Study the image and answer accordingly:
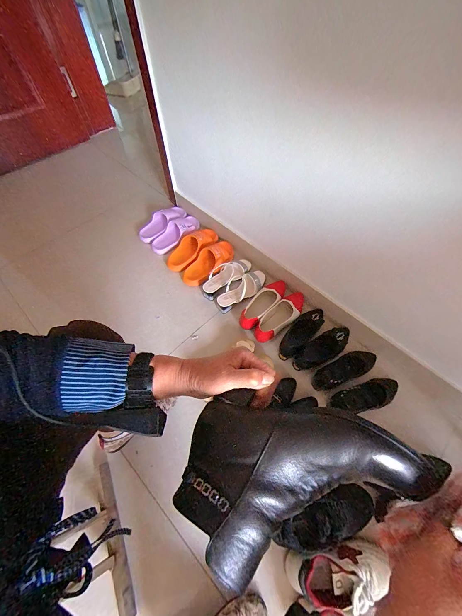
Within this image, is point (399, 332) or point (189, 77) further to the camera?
point (399, 332)

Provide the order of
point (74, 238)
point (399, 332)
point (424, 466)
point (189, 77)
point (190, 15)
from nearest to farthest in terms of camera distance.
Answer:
point (424, 466)
point (190, 15)
point (189, 77)
point (399, 332)
point (74, 238)

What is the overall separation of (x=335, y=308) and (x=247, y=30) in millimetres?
907

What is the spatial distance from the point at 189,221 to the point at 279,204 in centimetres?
39.7

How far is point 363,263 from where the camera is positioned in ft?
3.283

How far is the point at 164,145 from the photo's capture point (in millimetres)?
1040

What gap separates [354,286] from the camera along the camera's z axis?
105.6cm

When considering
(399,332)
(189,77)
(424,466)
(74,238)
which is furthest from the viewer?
(74,238)

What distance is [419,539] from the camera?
0.777 ft

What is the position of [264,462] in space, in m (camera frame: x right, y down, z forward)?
(0.033, 0.151, 0.252)

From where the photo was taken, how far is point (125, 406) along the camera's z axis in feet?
1.055

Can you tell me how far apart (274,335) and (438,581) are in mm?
676

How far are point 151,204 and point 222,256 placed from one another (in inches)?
17.73

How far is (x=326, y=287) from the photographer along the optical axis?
3.603ft

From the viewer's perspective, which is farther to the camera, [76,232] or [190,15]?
[76,232]

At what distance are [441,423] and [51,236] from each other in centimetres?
172.1

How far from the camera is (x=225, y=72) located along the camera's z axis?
0.713 metres

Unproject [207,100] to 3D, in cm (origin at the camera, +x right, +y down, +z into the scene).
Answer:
(-7.3, -66.0, 81.7)

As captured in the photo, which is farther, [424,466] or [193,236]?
[193,236]

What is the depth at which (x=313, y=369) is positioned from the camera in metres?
0.835

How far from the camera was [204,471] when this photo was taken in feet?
0.849

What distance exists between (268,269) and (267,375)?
881mm

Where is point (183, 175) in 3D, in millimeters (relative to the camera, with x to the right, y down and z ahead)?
(-200, -562, 1096)
